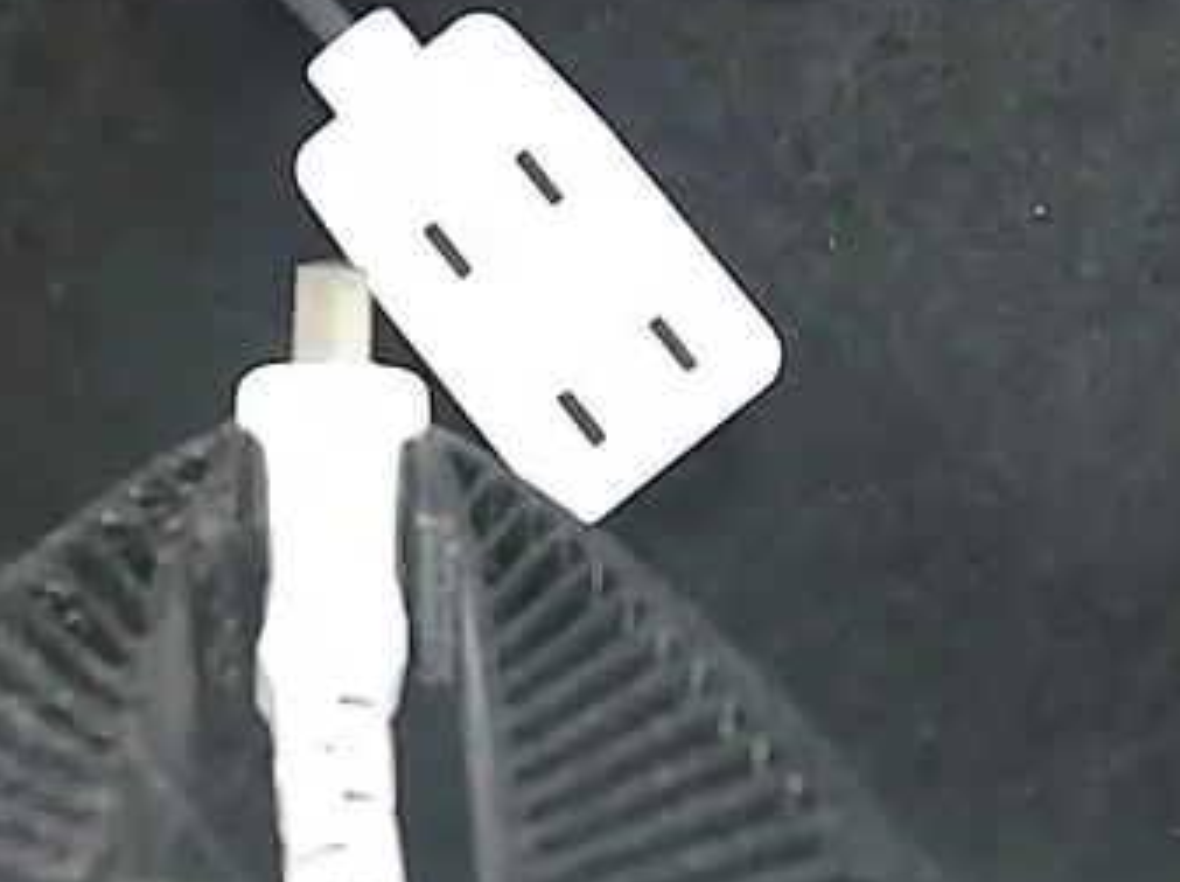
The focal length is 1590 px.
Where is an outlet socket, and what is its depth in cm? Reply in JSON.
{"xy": [540, 260], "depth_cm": 16.1}
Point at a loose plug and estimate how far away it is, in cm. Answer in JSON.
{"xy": [327, 603], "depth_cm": 12.3}
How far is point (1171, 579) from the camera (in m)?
0.179
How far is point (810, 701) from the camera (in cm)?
18.0
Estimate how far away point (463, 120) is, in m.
0.162
